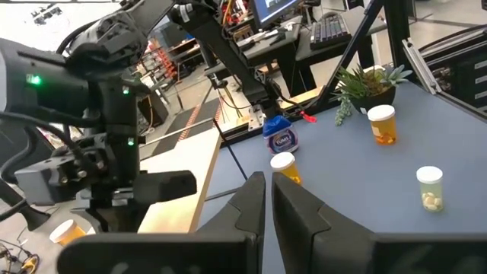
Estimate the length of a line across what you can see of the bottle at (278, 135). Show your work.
Real span ≈ 7.2 cm
Opposite edges: (264, 141), (294, 129)
Span in pixels = √((294 − 264)² + (141 − 129)²) = 32 px
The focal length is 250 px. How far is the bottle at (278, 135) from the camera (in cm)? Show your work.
Distance from the camera = focal length × real span ÷ span in pixels = 250 × 7.2 ÷ 32 = 56.2 cm
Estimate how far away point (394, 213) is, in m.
0.348
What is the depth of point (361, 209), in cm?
37.5
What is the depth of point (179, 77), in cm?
440.6
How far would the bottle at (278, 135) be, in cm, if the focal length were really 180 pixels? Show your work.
Distance from the camera = focal length × real span ÷ span in pixels = 180 × 7.2 ÷ 32 = 40.5 cm
